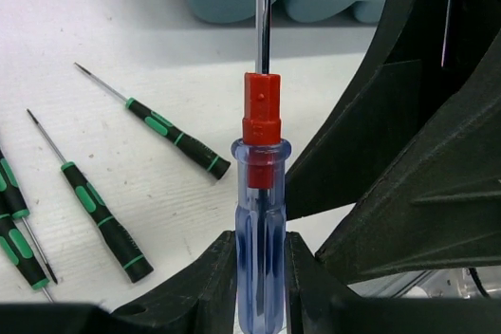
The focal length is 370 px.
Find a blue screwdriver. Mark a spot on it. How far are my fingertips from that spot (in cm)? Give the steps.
Where the fingertips would meet: pixel (260, 241), depth ≈ 14.9 cm
Blue screwdriver: pixel (260, 153), depth ≈ 12.0 cm
Forward = object depth − fingertip depth = 12.0 − 14.9 = -2.9 cm
Right of the fingertips ≈ 0.1 cm
Down from the fingertips ≈ -3.2 cm
Straight-line distance = √(forward² + right² + down²) = √((-2.9)² + 0.1² + (-3.2)²) = 4.3 cm
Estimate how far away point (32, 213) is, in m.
0.245
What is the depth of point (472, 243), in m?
0.121
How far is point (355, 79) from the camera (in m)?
0.150
